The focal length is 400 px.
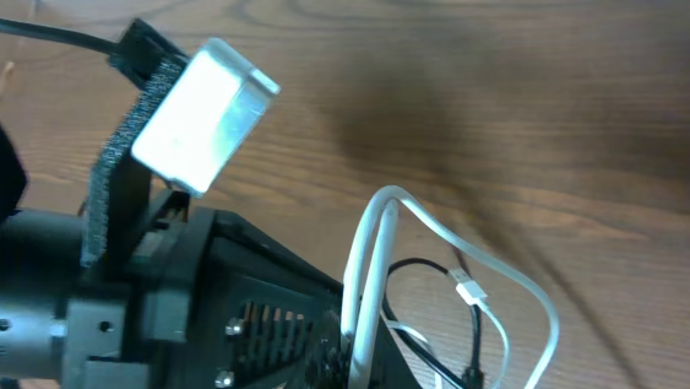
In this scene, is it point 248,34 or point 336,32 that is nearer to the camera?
point 336,32

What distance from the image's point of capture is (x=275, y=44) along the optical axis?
18.60 inches

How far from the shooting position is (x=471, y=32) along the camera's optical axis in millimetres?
376

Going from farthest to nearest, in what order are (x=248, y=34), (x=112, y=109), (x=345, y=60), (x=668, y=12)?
(x=112, y=109) > (x=248, y=34) > (x=345, y=60) > (x=668, y=12)

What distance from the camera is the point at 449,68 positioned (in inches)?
14.74

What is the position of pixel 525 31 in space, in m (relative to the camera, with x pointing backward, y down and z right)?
(-0.355, -0.144, 0.160)

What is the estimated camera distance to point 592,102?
1.040 ft

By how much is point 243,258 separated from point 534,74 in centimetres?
31.0

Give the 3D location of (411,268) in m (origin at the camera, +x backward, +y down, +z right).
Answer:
(-0.337, 0.063, 0.056)

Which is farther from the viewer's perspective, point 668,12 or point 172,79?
point 668,12

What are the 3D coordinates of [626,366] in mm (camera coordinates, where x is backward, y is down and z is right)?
(-263, 115, 189)

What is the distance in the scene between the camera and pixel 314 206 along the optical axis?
1.282 ft

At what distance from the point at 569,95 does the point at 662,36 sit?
0.077m

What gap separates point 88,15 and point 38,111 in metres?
0.180

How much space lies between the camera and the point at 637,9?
0.323 m

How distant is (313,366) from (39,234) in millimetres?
109

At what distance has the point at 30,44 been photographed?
72.0cm

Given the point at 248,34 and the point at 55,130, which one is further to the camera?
the point at 55,130

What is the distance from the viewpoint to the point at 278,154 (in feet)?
1.396

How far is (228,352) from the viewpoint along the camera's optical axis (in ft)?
0.433

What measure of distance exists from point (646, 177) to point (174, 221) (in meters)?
0.317

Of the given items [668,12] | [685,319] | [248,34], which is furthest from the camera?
[248,34]

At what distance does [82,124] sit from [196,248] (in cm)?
58.5
